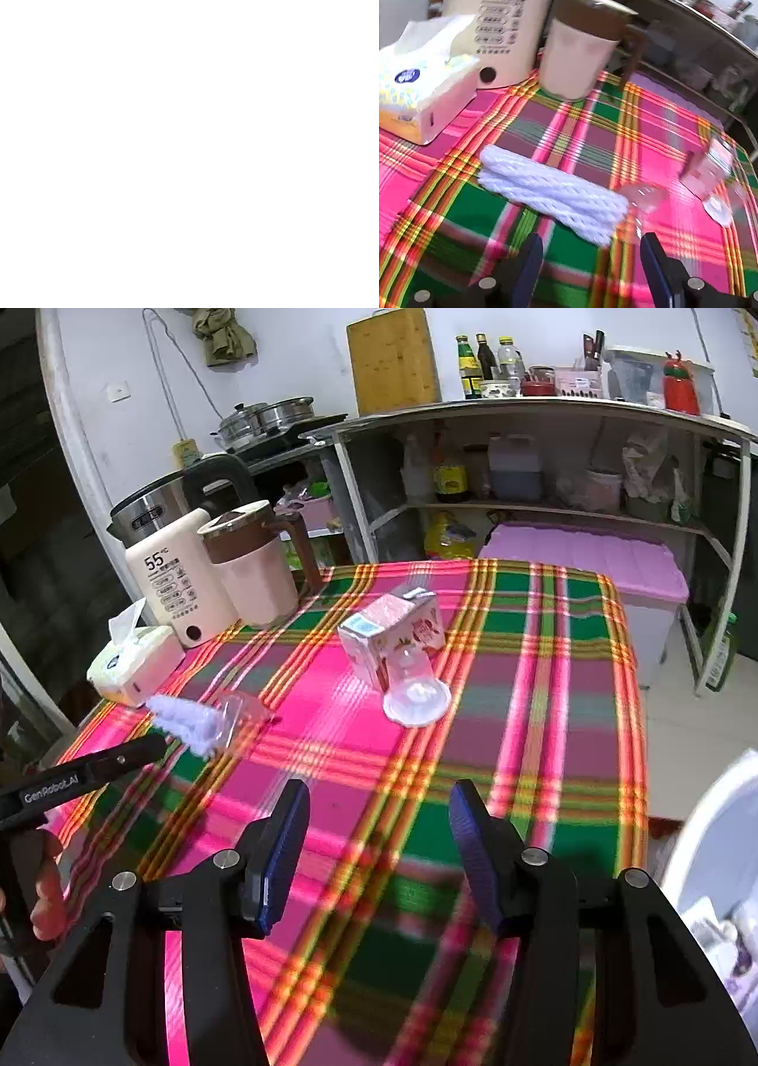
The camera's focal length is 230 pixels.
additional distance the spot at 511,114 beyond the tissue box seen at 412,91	0.09 meters.
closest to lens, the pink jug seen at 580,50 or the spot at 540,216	The spot at 540,216.
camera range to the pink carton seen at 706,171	0.21 meters.
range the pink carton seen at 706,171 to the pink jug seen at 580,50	0.19 meters.
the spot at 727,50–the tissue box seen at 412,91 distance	1.28 meters.
